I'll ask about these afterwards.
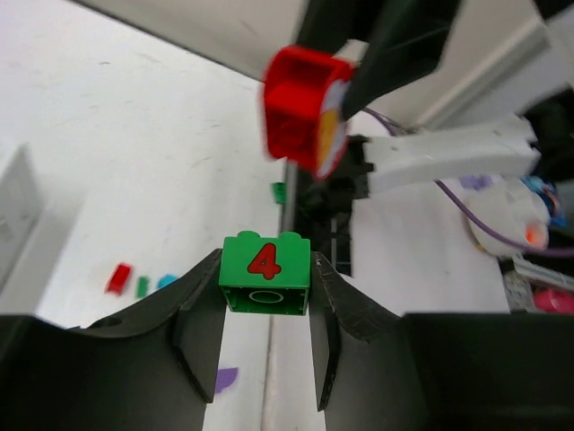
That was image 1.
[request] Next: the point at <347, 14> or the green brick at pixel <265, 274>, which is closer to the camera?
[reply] green brick at pixel <265, 274>
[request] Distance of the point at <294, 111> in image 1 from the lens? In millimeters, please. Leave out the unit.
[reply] 158
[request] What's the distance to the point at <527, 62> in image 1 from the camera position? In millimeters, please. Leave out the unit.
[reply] 647
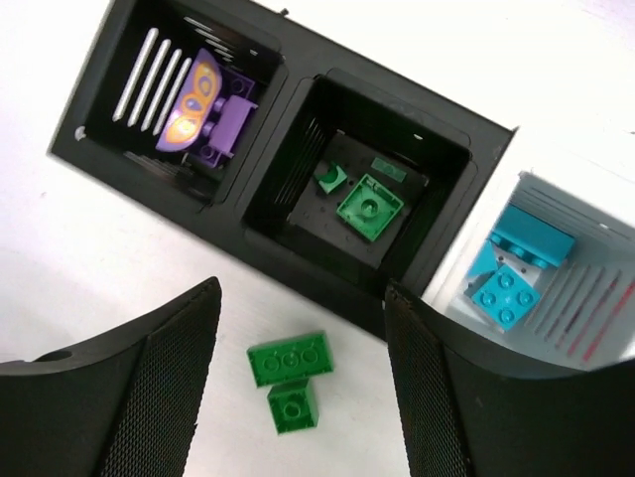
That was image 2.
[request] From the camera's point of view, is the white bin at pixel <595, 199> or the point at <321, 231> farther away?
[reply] point at <321, 231>
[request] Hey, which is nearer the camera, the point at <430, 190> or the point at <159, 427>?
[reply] point at <159, 427>
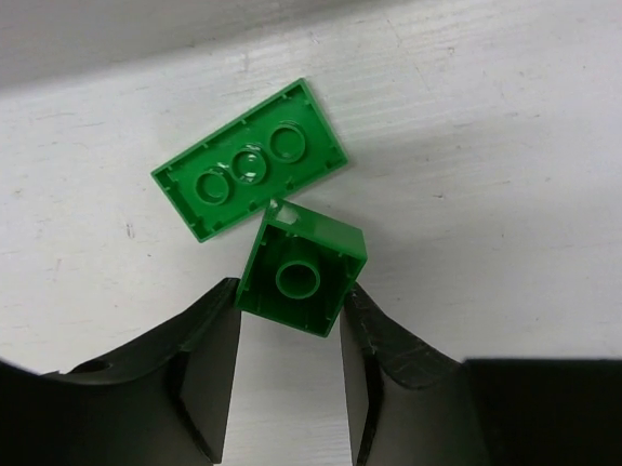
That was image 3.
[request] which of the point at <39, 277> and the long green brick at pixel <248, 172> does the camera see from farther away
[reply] point at <39, 277>
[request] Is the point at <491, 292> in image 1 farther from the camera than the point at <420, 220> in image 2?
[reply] Yes.
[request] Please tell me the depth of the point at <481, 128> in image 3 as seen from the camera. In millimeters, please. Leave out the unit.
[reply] 149
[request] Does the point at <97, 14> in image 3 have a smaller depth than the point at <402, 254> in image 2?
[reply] Yes.
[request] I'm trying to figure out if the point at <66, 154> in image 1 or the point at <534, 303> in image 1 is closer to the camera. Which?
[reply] point at <66, 154> in image 1
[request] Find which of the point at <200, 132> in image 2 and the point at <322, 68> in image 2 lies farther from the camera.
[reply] point at <200, 132> in image 2
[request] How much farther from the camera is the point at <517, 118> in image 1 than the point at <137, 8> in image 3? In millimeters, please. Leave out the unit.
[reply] 277
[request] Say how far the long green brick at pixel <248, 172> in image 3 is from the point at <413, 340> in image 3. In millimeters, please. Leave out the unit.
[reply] 89
